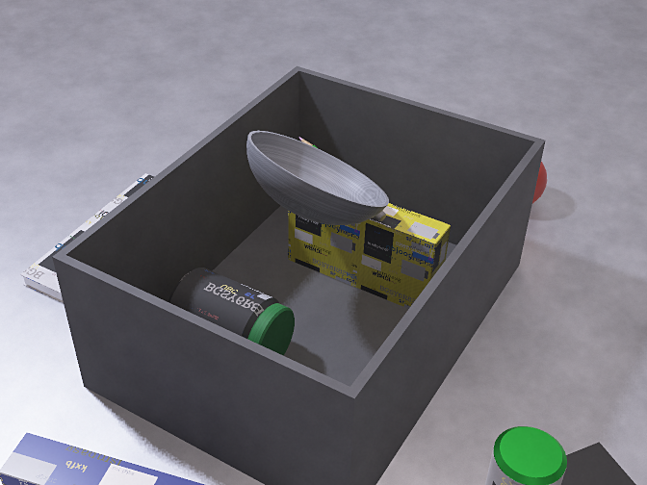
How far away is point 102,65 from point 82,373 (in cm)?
66.6

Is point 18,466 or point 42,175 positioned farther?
point 42,175

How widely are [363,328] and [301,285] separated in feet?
0.307

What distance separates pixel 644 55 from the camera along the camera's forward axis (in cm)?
140.3

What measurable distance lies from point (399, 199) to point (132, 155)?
0.378 metres

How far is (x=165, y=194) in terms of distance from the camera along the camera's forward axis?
0.855m

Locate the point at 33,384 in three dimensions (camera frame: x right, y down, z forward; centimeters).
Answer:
(-28.9, 14.1, 86.0)

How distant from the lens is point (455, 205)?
999mm

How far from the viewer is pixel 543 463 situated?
638 mm

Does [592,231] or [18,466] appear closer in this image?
[18,466]

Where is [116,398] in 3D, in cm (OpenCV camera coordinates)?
(-20.0, 15.1, 83.7)

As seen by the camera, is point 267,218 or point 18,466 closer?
point 18,466

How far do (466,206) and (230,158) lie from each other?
0.271m

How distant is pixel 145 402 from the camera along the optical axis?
80.9cm

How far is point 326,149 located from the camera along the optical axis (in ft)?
3.457

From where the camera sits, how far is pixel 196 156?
2.891 feet

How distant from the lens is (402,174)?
3.326ft
